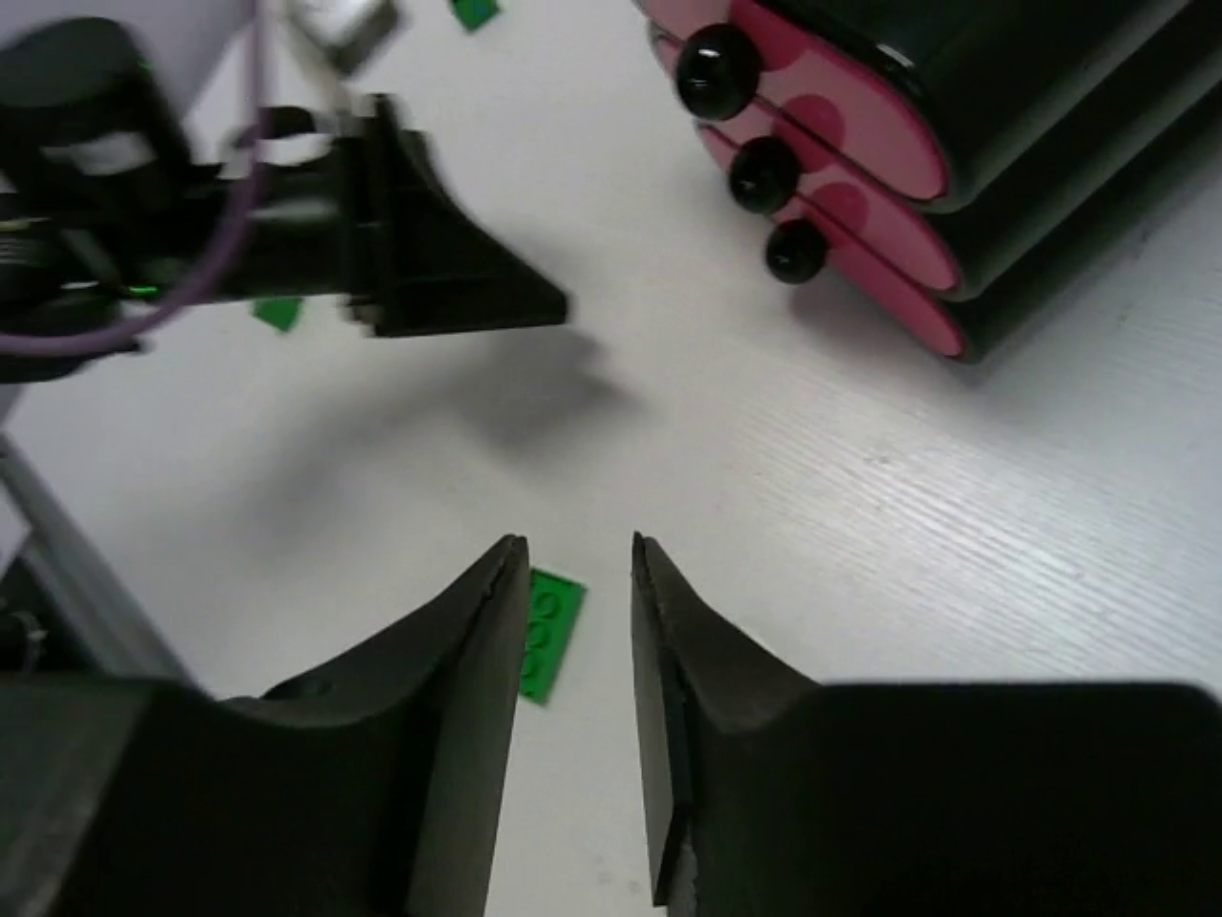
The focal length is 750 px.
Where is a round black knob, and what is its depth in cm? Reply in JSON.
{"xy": [718, 65], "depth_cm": 24.7}
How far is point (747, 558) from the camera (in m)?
0.360
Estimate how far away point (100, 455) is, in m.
0.647
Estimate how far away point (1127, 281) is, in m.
0.319
